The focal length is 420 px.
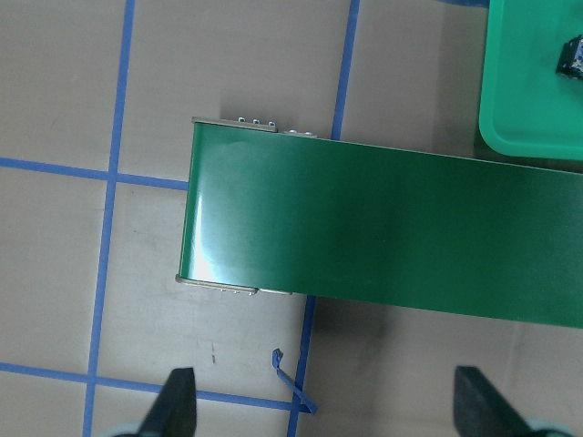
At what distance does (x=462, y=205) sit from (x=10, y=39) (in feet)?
1.664

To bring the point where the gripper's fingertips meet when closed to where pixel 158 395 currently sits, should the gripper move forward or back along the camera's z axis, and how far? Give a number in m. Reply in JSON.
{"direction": "back", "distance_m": 0.037}

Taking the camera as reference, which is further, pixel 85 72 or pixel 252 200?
pixel 85 72

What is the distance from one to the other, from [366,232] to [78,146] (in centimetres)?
32.9

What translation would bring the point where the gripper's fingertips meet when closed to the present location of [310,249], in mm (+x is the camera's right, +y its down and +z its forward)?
(2, -28, 242)

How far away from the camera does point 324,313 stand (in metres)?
0.482

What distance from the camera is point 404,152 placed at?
39.4cm

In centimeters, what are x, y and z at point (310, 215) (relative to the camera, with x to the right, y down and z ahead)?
(1.4, -0.3, 40.0)

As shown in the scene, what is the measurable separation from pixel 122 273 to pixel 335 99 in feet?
1.014

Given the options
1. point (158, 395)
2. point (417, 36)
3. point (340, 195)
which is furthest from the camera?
point (417, 36)

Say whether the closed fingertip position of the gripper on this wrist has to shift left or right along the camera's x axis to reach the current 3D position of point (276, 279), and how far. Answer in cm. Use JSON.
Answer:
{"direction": "left", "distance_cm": 3.0}

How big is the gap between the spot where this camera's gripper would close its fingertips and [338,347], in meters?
0.339

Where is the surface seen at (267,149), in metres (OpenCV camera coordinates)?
(-0.026, -0.064, 0.396)

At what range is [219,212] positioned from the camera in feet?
1.316

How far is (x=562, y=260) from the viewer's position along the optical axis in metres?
0.403

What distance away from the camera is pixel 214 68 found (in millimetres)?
459

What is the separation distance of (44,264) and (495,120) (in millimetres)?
529

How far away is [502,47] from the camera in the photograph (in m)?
0.452

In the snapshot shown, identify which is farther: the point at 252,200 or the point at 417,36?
the point at 417,36

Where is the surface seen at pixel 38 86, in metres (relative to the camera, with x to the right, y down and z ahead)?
(-0.282, -0.146, 0.462)

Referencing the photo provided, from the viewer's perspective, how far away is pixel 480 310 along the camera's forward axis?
0.406 m

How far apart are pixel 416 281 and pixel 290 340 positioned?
6.59 inches

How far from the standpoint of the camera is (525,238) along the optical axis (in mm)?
401

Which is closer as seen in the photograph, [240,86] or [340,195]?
[340,195]

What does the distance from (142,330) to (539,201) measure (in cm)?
44.1

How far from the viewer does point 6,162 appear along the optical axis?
469mm

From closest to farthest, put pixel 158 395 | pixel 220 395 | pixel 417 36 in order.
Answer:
pixel 158 395, pixel 417 36, pixel 220 395
